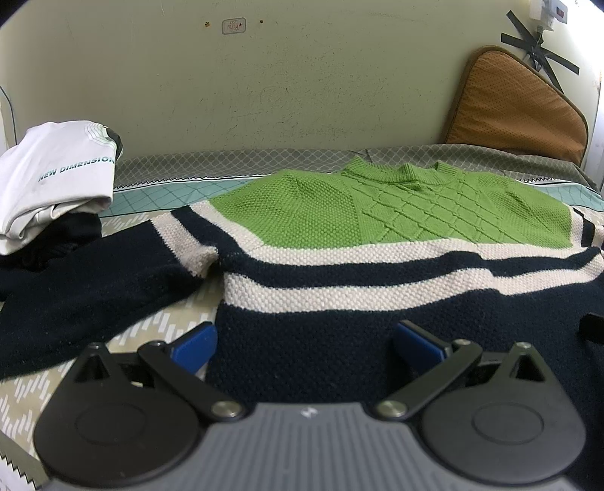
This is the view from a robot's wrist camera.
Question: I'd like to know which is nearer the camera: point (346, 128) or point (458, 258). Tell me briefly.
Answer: Going with point (458, 258).

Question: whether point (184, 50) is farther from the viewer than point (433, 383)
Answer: yes

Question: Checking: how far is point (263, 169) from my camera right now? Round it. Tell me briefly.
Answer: About 15 in.

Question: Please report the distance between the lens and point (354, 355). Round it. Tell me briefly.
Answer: Approximately 5 in.

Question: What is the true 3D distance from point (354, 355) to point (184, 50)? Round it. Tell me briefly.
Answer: ~17 in

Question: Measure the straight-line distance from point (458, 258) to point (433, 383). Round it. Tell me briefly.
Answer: Around 5 in.

